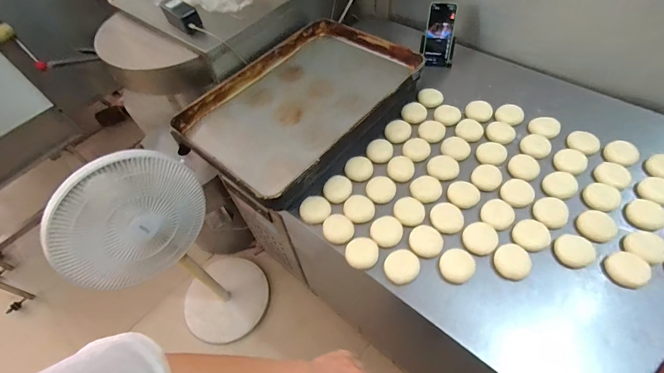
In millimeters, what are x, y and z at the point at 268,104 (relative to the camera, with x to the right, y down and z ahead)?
(-178, -232, 970)

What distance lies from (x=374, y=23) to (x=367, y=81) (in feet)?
1.35

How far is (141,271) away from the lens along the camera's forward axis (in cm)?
85.7

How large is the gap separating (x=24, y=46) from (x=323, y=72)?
1178mm

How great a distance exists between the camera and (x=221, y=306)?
1446 millimetres

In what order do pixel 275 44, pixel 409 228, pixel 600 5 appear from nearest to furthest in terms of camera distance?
pixel 409 228, pixel 600 5, pixel 275 44

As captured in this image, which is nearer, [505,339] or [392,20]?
[505,339]

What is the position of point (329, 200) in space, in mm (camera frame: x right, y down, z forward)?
(-5, 31, 788)

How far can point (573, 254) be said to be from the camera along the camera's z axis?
2.145 ft

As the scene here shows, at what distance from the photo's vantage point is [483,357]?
1.914ft

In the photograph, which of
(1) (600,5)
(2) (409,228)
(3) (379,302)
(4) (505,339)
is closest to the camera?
(4) (505,339)

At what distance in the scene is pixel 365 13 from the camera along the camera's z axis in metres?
1.26

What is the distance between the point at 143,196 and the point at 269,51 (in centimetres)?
55.9

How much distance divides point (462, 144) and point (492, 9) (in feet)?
1.63

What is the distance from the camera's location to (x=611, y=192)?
0.70 metres

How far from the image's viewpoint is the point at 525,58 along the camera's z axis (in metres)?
1.01

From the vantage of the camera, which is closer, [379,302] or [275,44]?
[275,44]

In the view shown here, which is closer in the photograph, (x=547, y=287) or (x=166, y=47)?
(x=547, y=287)

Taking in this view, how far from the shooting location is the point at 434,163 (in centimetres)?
80.9

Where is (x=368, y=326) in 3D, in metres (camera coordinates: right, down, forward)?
(0.128, 0.499, 1.225)

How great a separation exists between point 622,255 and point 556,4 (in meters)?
0.67

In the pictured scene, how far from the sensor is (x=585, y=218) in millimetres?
692

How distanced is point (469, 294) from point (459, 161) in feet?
1.07
